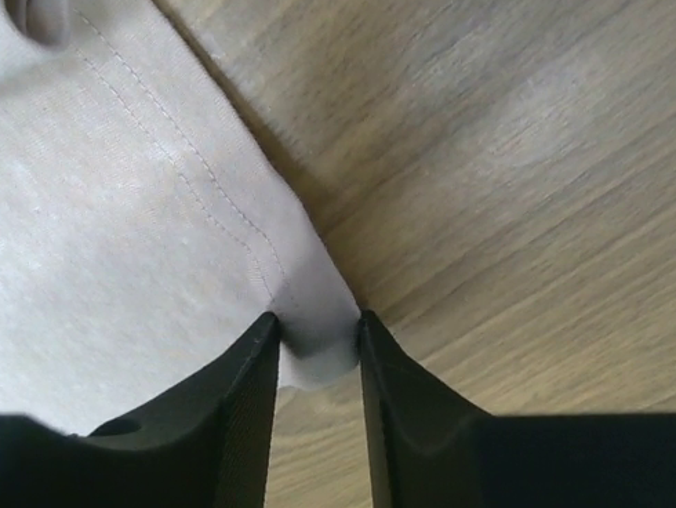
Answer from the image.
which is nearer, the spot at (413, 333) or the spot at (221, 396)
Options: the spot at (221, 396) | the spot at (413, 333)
the spot at (221, 396)
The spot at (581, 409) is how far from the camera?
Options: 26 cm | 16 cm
16 cm
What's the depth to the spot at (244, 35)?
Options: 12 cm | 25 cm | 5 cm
12 cm
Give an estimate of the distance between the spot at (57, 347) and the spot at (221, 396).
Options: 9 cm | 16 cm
9 cm
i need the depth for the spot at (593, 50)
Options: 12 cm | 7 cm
12 cm
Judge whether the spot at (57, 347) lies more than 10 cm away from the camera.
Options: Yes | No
Yes
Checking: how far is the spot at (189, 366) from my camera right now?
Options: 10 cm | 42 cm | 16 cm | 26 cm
16 cm
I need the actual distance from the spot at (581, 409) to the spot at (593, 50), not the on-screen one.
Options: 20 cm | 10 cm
10 cm
